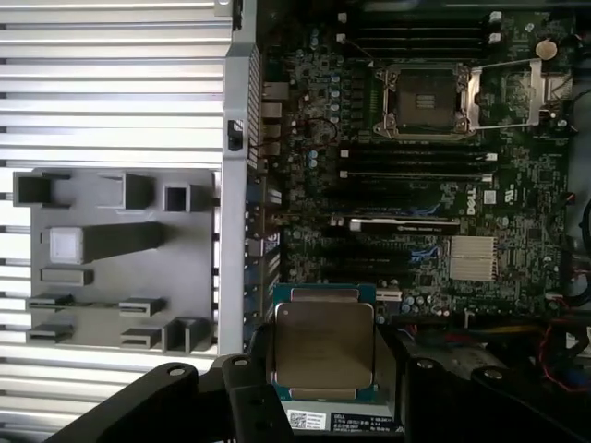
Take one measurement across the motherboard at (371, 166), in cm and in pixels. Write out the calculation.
Actual span ≈ 30.4 cm
Edges: (266, 166), (567, 166)
Apparent span = 567 - 266 = 301 px
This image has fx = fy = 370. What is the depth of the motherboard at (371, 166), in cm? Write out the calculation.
Distance = focal length * actual span / apparent span = 370 * 30.4 / 301 = 37.4 cm
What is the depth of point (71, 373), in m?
0.437
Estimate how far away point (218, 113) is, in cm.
40.7
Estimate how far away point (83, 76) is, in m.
0.420
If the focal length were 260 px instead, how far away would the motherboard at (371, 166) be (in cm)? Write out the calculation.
Distance = focal length * actual span / apparent span = 260 * 30.4 / 301 = 26.3 cm
